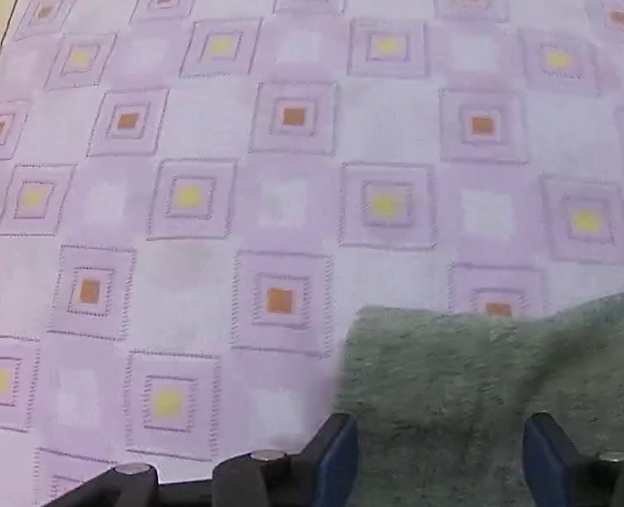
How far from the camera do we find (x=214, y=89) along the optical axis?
26.7 centimetres

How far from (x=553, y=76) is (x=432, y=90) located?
5.7 cm

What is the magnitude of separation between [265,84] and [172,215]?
7.2 centimetres

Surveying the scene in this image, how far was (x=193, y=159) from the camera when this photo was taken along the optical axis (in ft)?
0.822

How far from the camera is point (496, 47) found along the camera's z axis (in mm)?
269

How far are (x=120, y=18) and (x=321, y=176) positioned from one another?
15.1 cm

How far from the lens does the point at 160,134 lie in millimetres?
259

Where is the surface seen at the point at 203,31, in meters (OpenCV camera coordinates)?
(-0.056, -0.106, 0.286)

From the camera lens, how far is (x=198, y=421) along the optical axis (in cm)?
20.3

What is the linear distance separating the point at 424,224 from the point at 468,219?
0.055ft

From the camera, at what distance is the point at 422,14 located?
0.923 ft

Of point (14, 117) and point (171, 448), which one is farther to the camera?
point (14, 117)

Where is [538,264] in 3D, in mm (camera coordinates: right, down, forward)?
(81, 3, 215)

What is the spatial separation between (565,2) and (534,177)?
0.371ft

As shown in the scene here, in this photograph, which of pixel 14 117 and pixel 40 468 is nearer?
pixel 40 468

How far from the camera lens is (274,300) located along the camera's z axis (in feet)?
0.720

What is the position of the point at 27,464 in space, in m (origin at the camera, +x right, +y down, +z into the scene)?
(-0.107, 0.072, 0.202)

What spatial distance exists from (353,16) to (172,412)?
193 mm

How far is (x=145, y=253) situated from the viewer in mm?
233

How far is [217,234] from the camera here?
0.766ft
